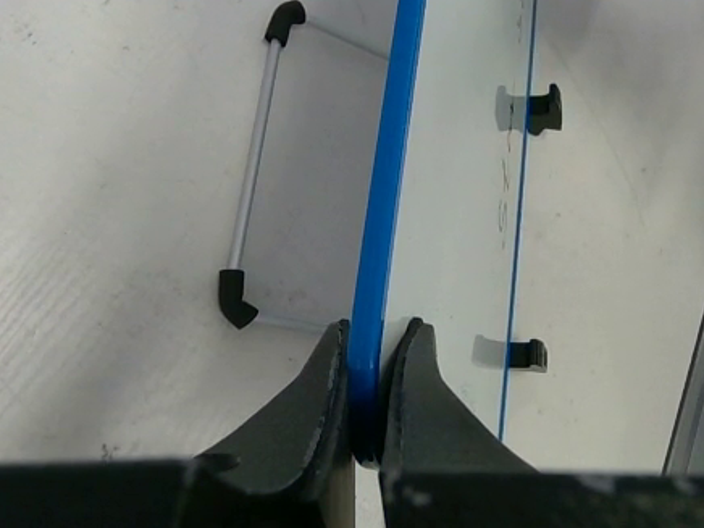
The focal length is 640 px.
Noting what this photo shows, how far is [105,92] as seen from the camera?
26.8 cm

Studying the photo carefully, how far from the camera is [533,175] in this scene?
0.37 meters

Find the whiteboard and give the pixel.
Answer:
[459, 212]

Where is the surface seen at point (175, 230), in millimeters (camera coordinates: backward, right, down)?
(-271, -73, -14)

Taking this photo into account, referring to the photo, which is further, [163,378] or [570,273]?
[570,273]

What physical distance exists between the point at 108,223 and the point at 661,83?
0.39 meters

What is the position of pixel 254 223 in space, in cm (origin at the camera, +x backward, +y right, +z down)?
(-28.7, -4.3, -1.8)

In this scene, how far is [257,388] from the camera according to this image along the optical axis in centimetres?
27.5

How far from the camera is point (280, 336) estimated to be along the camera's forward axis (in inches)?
11.16

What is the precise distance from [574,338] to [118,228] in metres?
0.25

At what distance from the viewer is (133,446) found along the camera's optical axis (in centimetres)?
24.9

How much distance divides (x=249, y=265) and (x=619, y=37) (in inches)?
12.72

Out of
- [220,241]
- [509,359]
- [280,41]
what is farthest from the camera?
[509,359]

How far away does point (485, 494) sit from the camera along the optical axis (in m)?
0.04

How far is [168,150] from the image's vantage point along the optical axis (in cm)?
27.5

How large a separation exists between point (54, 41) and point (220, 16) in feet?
0.24

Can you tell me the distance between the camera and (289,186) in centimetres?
29.8

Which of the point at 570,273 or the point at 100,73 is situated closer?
the point at 100,73
